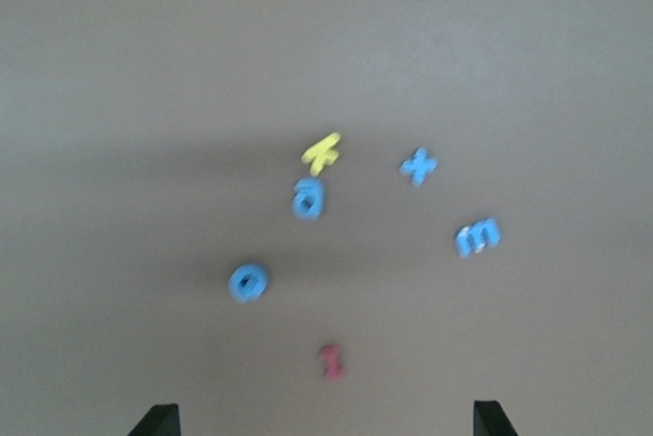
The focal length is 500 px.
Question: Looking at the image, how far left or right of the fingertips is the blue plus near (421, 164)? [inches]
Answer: Right: 2.7in.

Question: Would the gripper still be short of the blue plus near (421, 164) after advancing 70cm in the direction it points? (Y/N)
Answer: N.

